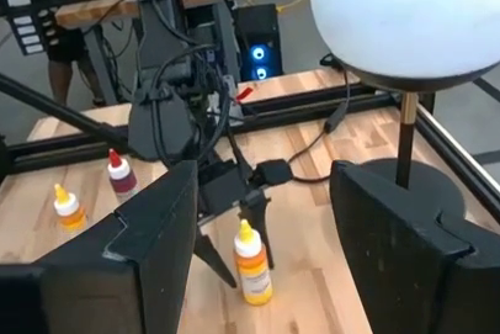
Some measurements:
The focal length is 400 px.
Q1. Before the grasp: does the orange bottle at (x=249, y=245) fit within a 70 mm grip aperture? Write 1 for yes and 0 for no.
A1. 1

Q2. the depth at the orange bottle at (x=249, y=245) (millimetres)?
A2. 408 mm

